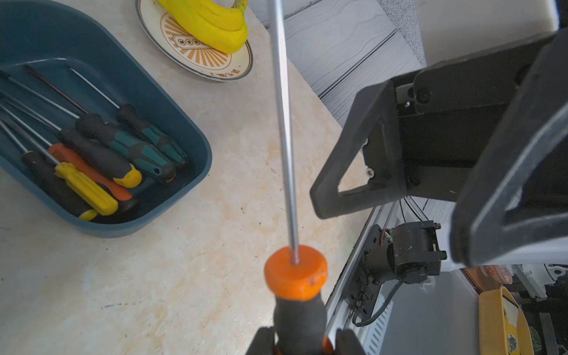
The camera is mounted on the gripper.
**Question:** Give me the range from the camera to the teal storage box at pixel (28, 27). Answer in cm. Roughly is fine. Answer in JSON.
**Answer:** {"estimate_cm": 29}

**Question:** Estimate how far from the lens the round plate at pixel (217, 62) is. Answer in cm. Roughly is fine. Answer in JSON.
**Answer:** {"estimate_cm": 47}

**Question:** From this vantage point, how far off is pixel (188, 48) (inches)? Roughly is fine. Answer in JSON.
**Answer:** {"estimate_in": 17}

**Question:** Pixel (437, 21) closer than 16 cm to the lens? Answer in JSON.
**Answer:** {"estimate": true}

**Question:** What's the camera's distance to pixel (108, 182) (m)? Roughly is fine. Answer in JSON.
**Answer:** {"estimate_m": 0.26}

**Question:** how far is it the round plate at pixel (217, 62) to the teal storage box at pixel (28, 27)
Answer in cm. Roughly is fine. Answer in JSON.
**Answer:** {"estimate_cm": 24}

